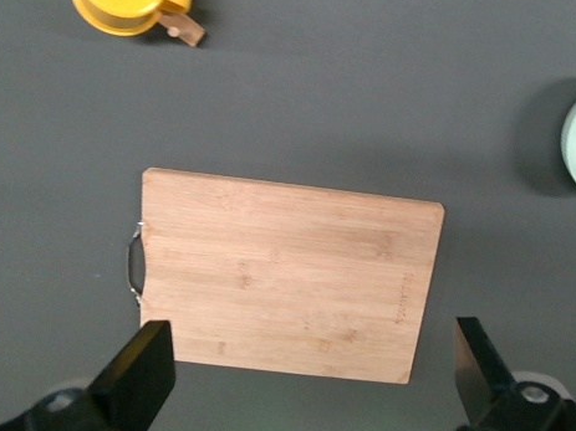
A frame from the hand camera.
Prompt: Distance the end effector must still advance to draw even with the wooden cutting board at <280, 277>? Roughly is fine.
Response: 385 mm in the pointing direction.

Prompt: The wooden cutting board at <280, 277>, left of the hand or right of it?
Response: It's left for the wooden cutting board at <280, 277>.

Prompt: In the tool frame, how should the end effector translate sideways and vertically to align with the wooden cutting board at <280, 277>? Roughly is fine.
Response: You'd move 66 mm to the left and 99 mm down.

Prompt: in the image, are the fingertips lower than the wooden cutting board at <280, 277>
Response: Yes.

